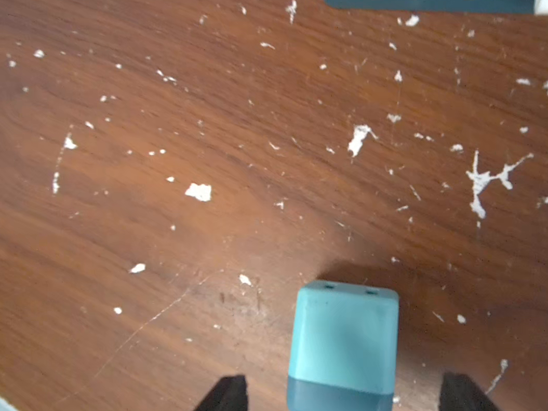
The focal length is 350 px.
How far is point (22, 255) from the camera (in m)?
0.197
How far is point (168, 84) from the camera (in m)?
0.187
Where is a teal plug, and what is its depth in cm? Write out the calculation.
Location: (342, 359)
Opposite edges: (290, 355), (395, 367)
Span in the image = sqrt((395 - 290)^2 + (367 - 355)^2) = 106 px
Real span ≈ 3.9 cm
Depth = focal length * real span / span in the image = 350 * 3.9 / 106 = 12.9 cm
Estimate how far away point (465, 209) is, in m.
0.156
